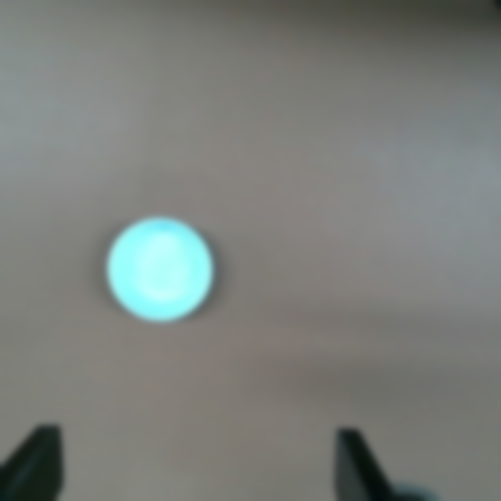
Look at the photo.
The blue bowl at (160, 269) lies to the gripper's left.
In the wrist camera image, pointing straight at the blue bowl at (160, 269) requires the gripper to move up.
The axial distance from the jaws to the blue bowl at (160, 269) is 41.2 cm.
